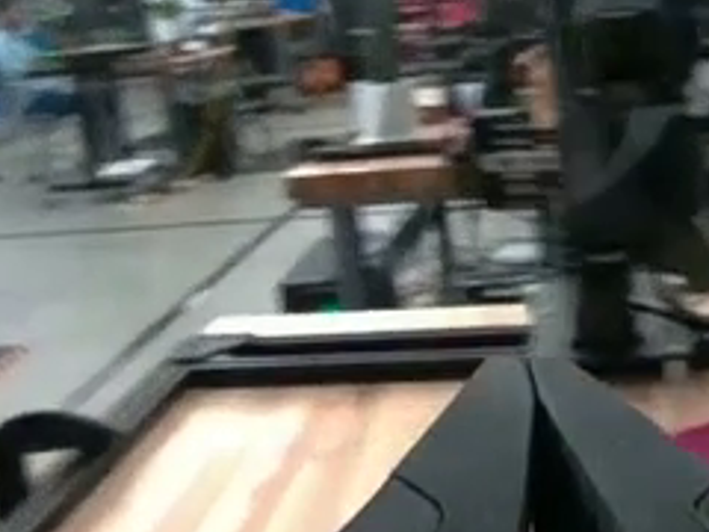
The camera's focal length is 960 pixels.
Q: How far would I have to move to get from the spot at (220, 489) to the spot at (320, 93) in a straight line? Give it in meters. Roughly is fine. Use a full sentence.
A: From the spot at (220, 489) to the spot at (320, 93) it is 5.0 m.
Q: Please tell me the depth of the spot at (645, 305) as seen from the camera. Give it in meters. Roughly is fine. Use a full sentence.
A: The spot at (645, 305) is at a depth of 0.8 m.
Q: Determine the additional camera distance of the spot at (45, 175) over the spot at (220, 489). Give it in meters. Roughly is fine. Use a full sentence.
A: Relative to the spot at (220, 489), the spot at (45, 175) is further back by 5.1 m.
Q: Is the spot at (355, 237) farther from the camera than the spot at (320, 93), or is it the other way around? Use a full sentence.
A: When the spot at (355, 237) and the spot at (320, 93) are compared by camera distance, the farther is the spot at (320, 93).
